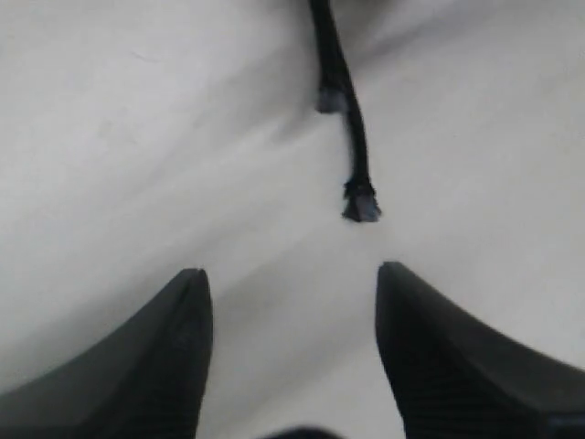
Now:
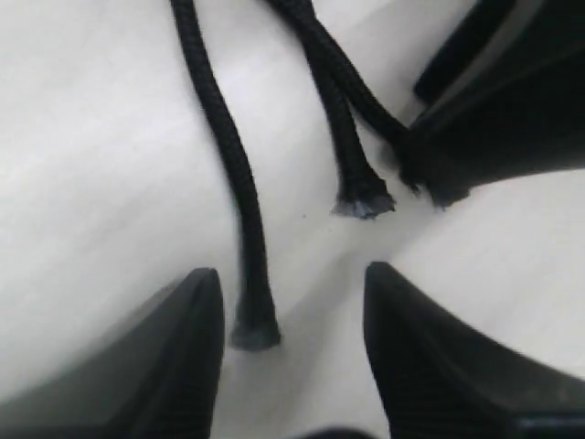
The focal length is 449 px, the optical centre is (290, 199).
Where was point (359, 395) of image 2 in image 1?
[468, 248]
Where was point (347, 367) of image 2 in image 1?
[464, 230]
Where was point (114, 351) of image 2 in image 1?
on the gripper
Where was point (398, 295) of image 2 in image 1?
on the gripper
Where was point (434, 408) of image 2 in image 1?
on the gripper
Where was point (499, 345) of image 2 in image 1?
on the gripper
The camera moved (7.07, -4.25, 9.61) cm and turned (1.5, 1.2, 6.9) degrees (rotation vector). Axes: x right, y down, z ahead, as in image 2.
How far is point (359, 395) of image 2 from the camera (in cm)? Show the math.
In image 1: (468, 248)
Lens distortion: small
Without the rotation = (468, 248) rotated by (-1.5, -1.2, -6.9) degrees = (463, 238)
Disparity in y = 238 - 395 = -157 px
Pixels from centre = 238 - 199 = 39 px
Depth = (focal length * move down - pixels from centre * move ahead) / disparity = (449 * (-4.25) - 39 * 9.61) / (-157) = (-1908.25 - 374.79) / (-157) = -2283.04 / (-157) = 14.5 cm
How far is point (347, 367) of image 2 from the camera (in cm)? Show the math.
In image 1: (464, 230)
Lens distortion: small
Without the rotation = (464, 230) rotated by (-1.5, -1.2, -6.9) degrees = (457, 221)
Disparity in y = 221 - 367 = -146 px
Pixels from centre = 221 - 199 = 22 px
Depth = (focal length * move down - pixels from centre * move ahead) / disparity = (449 * (-4.25) - 22 * 9.61) / (-146) = (-1908.25 - 211.42) / (-146) = -2119.67 / (-146) = 14.5 cm
